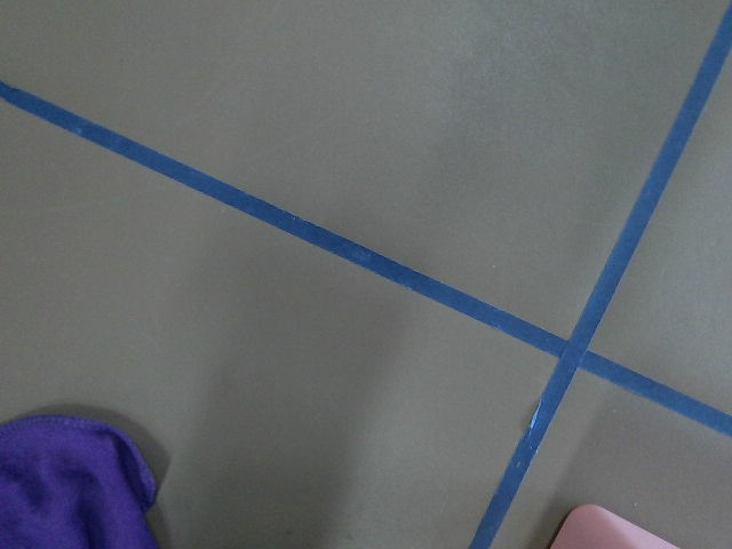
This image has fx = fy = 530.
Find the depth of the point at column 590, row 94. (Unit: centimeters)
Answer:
26.8 centimeters or so.
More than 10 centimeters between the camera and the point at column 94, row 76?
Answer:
Yes
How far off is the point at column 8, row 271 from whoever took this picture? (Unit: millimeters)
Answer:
Depth: 290 millimeters.
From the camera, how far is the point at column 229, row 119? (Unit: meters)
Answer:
I'd say 0.280 meters.
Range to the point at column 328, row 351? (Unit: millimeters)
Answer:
It's roughly 279 millimeters from the lens.
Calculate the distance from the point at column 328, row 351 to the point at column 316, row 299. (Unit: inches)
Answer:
Estimated: 1.1 inches.
